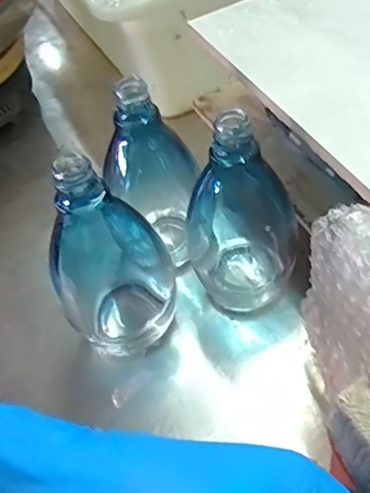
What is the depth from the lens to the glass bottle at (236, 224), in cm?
35.0
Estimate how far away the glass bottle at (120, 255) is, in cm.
33.4
